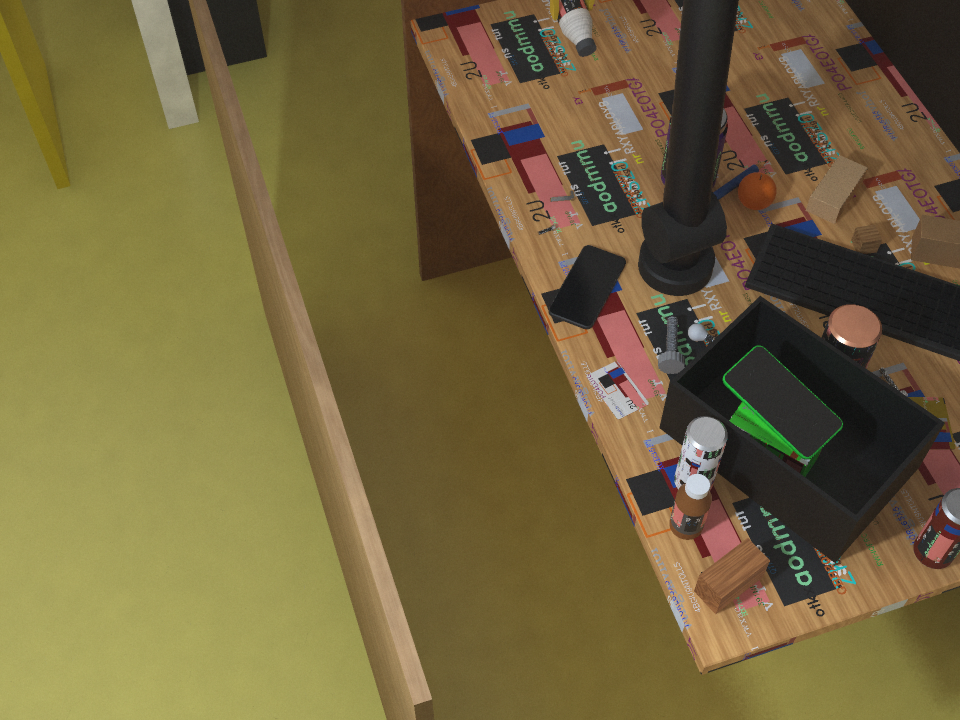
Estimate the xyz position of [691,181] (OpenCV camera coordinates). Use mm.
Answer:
(293, -248, 1745)

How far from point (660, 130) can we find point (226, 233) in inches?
49.32

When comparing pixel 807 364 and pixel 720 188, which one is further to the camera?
pixel 720 188

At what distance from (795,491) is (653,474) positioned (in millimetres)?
204

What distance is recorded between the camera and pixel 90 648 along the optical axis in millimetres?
2398

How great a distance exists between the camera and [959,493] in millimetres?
1571

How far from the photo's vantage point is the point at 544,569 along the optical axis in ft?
8.16

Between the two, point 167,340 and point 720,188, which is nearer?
point 720,188

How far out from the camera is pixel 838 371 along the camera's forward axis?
5.674 feet

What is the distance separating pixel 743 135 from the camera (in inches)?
82.66

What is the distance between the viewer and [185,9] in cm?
310.2

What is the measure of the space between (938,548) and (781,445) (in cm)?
23.4

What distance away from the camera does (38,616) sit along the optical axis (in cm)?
243.5

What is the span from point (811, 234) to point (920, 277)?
178 millimetres

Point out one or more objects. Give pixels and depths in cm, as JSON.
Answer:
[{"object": "bolt", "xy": [671, 354], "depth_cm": 180.7}, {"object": "bottle", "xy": [691, 507], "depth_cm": 161.5}]

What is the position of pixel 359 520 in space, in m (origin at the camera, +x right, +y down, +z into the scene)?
(-0.138, 0.183, 1.436)

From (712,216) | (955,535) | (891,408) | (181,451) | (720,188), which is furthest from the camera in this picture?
(181,451)

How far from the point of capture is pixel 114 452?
8.659 feet
